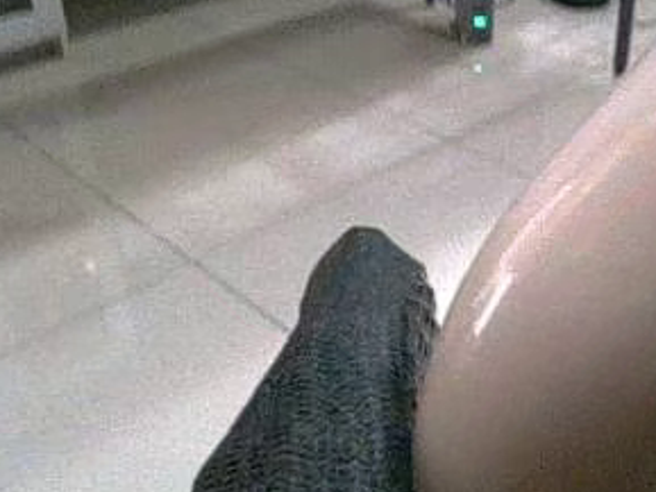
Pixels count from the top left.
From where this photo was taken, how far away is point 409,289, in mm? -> That's 81 millimetres.
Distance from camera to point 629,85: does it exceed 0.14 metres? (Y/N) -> N
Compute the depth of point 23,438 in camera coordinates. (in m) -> I'd say 1.048 metres.
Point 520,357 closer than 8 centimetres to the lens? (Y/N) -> Y
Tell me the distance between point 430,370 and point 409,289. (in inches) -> Looks like 0.7 inches.
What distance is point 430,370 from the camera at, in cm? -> It's 6.5 centimetres away.
